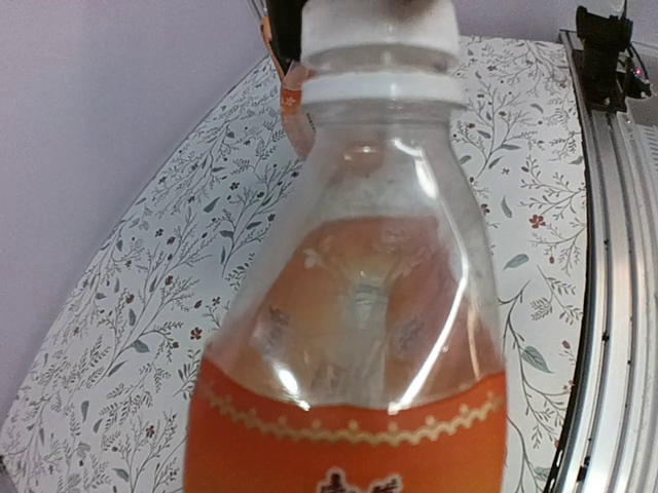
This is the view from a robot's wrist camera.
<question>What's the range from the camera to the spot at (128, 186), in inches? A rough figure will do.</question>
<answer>Maybe 24in.</answer>
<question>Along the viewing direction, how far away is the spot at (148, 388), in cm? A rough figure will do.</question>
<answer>Maybe 35cm.</answer>
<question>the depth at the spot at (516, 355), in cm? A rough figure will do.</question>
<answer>The depth is 26cm.</answer>
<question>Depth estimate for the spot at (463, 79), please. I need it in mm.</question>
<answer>It's roughly 510mm from the lens.</answer>
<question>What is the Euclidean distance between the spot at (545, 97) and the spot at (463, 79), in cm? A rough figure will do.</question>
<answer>Somewhere around 14cm.</answer>
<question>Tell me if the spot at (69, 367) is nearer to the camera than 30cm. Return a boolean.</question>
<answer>false</answer>
